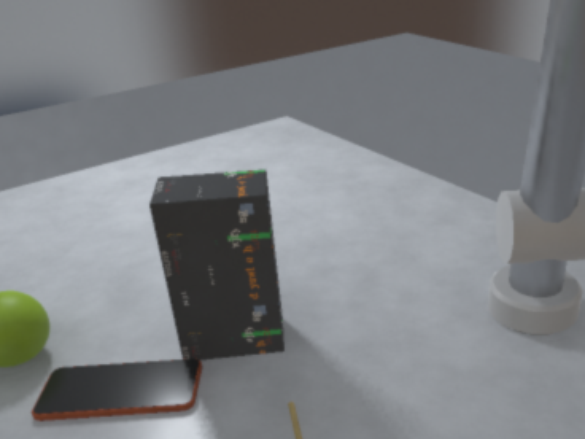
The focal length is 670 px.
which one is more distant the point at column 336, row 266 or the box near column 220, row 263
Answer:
point at column 336, row 266
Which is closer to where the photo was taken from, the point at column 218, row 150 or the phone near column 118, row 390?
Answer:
phone near column 118, row 390
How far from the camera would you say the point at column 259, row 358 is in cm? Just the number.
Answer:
65.0
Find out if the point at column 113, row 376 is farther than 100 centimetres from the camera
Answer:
No.
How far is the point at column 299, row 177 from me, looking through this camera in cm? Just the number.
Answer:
105.0
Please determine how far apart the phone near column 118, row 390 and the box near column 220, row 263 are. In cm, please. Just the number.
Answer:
14.8
